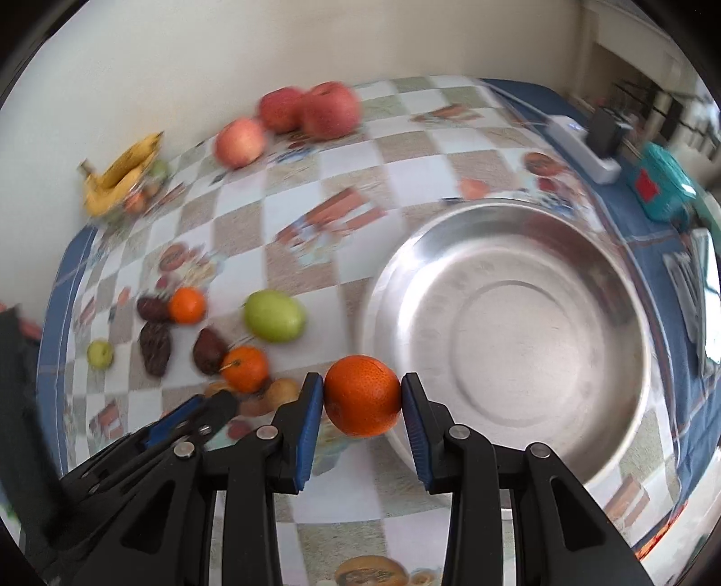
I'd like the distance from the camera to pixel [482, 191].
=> 22 centimetres.
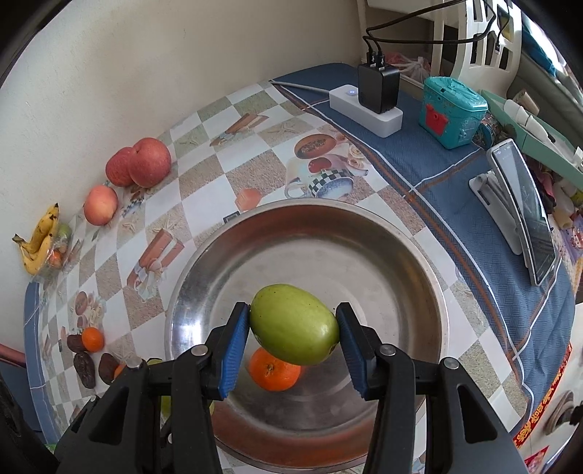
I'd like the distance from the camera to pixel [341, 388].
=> 15 centimetres.
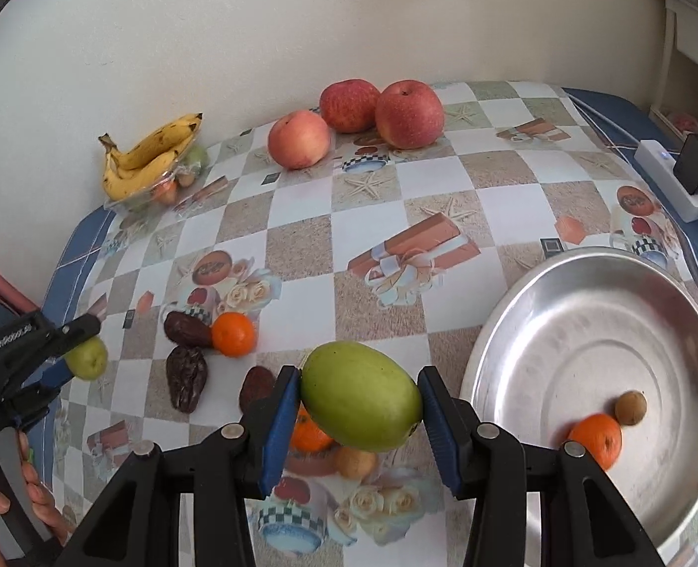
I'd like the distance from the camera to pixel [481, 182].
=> 24 centimetres.
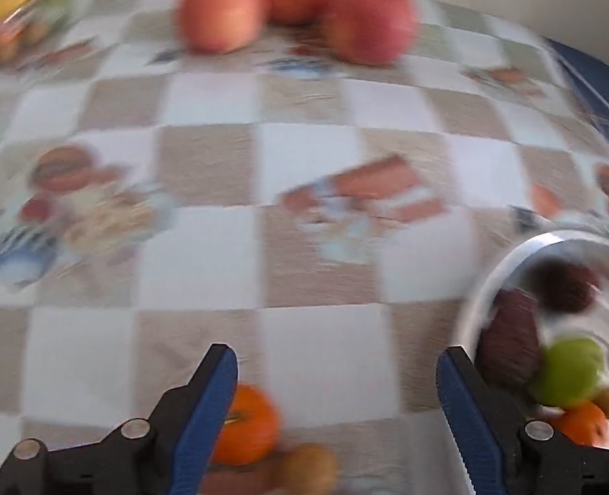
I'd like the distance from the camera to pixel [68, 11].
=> 31 centimetres.
